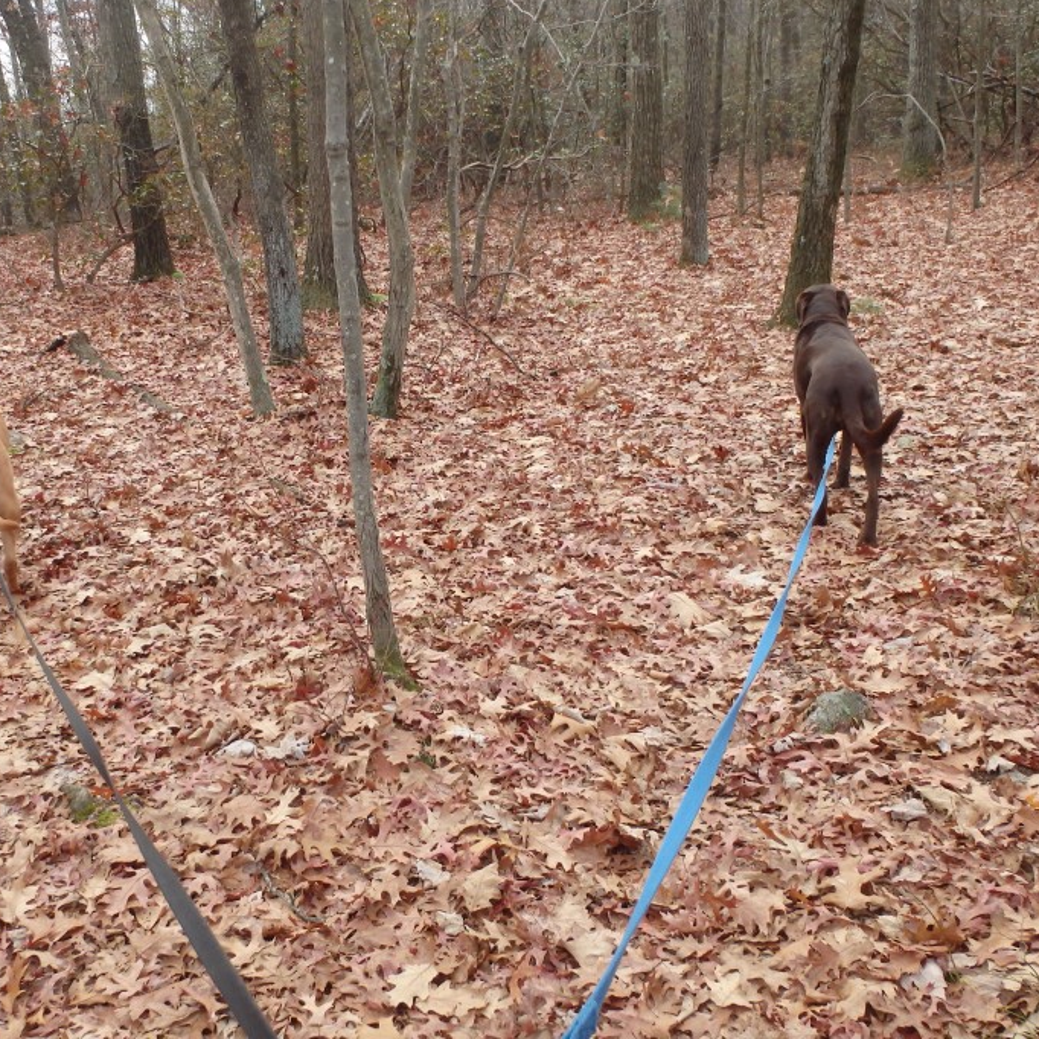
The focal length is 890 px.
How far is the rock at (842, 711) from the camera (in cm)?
429.7
